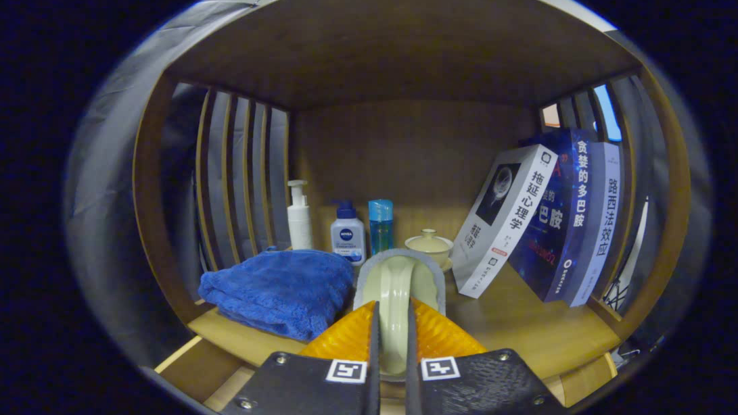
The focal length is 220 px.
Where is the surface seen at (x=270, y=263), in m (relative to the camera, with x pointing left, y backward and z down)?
(0.137, -0.274, 0.086)

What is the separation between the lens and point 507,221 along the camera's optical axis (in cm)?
22.6

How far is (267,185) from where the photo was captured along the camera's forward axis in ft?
1.246

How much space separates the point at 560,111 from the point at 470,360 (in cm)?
42.4

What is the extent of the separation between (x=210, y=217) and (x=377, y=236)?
0.862ft

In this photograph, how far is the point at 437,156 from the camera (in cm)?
39.7

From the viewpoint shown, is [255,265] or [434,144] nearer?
[255,265]

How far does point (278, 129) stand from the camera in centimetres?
42.2

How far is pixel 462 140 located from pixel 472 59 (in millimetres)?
200

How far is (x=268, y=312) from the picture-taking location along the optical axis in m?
0.181

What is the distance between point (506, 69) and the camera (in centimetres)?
20.5

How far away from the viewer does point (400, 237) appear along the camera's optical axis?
0.437 meters

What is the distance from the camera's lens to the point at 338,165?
0.444m

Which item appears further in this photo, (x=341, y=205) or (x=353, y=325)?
(x=341, y=205)

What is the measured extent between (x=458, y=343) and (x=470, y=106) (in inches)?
17.50

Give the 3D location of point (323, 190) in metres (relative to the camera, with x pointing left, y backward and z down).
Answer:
(0.096, -0.459, -0.042)

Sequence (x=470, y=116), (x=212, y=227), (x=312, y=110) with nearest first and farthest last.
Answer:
1. (x=212, y=227)
2. (x=470, y=116)
3. (x=312, y=110)
